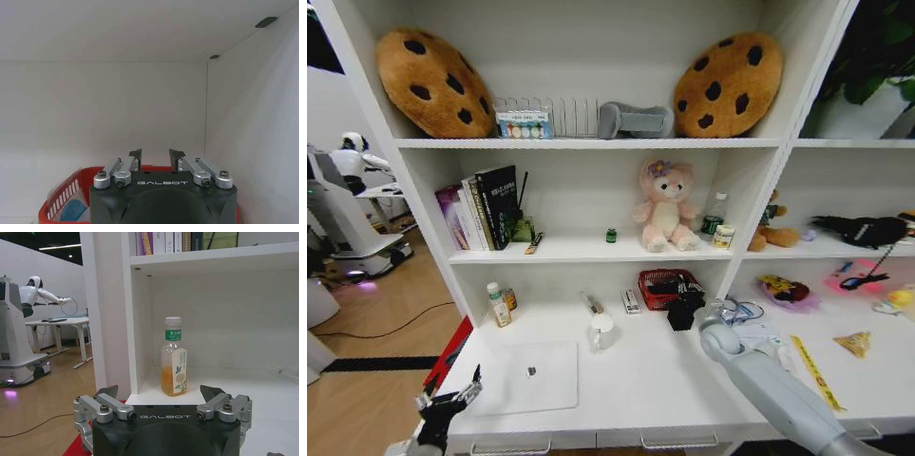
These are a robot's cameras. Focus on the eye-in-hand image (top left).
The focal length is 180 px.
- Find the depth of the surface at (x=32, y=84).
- 37.2 centimetres
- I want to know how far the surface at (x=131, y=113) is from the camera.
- 37.6 centimetres
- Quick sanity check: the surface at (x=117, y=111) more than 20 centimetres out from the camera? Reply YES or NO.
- YES
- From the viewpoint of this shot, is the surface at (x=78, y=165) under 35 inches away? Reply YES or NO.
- YES
